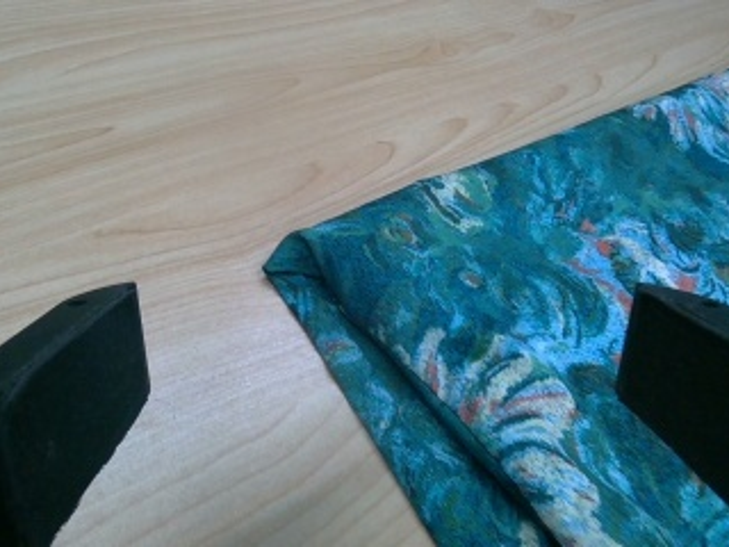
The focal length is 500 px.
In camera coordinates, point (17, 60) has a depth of 23.2 centimetres.
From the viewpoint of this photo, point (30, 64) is 23.2 centimetres away.
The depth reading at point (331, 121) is 24.8 centimetres.
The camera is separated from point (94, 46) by 24.9 centimetres.
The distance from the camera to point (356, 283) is 17.1 centimetres.
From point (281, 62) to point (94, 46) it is 9.8 centimetres.
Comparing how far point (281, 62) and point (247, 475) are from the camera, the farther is point (281, 62).
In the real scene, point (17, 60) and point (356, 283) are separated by 20.9 centimetres, point to point.
